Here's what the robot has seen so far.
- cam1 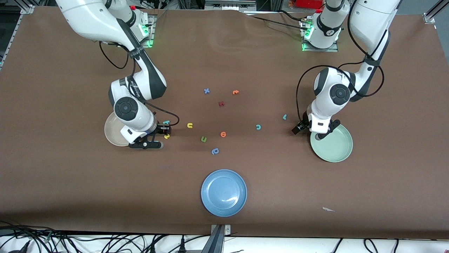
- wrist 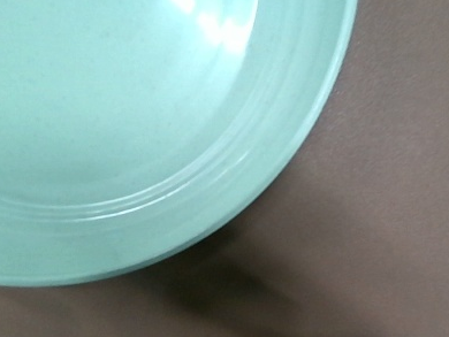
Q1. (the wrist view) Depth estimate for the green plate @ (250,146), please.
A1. about 0.144 m

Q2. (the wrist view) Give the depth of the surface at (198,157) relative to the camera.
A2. about 0.152 m

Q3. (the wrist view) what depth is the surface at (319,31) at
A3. about 0.139 m

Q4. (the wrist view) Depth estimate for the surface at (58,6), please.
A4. about 0.158 m

